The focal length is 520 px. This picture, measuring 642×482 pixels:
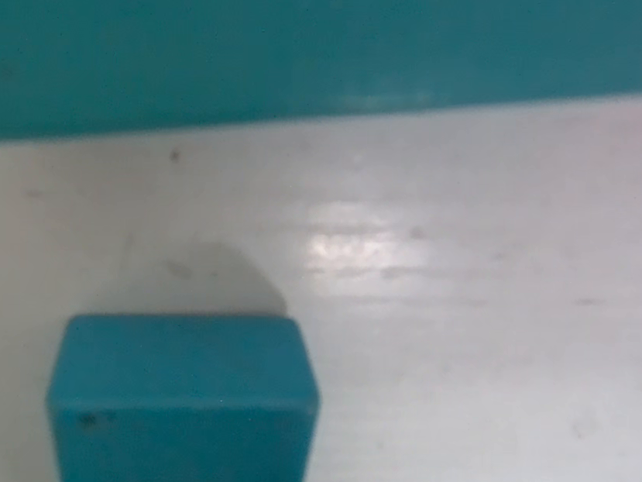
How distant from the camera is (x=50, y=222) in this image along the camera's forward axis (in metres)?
0.046

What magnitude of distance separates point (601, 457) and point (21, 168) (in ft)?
0.284

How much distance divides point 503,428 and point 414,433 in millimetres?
12

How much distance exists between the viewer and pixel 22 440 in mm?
59

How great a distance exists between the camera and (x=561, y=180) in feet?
0.191

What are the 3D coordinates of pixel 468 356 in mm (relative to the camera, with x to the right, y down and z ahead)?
(17, 13, 69)

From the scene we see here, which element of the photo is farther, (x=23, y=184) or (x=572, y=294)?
(x=572, y=294)

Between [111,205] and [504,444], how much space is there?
0.063m

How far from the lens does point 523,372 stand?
72 millimetres

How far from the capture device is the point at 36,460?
0.201 ft

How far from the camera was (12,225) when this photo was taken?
0.045 meters

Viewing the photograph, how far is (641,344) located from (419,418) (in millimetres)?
27

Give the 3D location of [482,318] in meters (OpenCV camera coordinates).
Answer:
(0.017, 0.009, 0.066)

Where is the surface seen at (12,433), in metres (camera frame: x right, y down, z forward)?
(-0.039, 0.023, 0.058)

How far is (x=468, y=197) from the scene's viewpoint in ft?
0.186

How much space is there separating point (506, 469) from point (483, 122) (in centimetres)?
5.2

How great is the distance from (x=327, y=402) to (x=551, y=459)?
37 mm

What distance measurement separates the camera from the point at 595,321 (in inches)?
2.77

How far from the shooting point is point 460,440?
0.254 feet
